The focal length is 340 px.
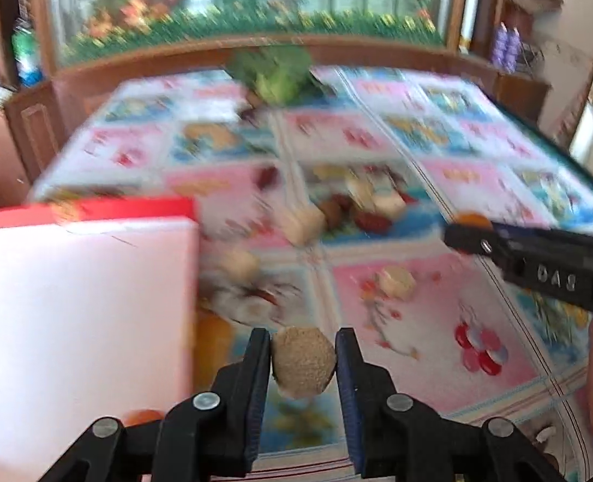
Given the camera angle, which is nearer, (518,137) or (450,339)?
(450,339)

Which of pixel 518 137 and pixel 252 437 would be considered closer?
pixel 252 437

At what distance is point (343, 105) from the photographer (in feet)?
1.615

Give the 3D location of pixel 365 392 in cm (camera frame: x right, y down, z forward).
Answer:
(1.8, 3.9, 8.0)

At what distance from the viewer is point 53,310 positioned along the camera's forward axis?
189 mm

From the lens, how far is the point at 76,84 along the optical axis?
1.048 metres

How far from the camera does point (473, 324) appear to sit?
0.674 feet

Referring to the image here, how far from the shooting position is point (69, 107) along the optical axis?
3.617 feet

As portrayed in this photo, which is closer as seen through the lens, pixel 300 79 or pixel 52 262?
pixel 52 262

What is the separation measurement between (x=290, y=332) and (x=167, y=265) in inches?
5.79

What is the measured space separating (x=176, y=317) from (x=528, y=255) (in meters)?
0.200

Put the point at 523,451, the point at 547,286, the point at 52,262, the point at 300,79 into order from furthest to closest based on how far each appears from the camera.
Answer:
the point at 300,79, the point at 52,262, the point at 547,286, the point at 523,451

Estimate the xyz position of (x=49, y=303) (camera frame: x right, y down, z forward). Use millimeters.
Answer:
(-179, 43, 193)

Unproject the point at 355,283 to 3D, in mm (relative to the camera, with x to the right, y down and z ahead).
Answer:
(42, 29, 233)

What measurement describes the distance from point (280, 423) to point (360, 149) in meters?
0.314

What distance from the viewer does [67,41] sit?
965 mm

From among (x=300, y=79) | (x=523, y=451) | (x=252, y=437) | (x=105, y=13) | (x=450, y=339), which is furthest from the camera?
(x=105, y=13)

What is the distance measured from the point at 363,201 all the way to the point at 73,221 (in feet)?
0.861

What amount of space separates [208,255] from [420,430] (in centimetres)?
21.2

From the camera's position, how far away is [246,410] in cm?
7.4

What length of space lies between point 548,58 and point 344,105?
1.630 metres

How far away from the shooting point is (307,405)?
16.7 centimetres

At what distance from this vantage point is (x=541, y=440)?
13.4 centimetres
